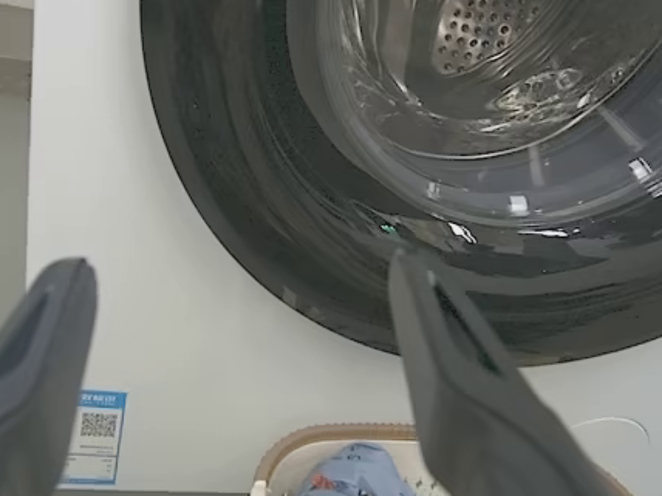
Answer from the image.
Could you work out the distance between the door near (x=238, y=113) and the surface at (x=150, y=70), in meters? 0.054 m
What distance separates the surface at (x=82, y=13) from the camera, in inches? 14.7 in
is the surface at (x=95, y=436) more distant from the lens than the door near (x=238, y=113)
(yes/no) Yes
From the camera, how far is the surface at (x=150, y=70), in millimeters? 377 mm
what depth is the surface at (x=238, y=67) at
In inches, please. 15.5 in
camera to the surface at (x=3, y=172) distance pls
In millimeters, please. 929 mm
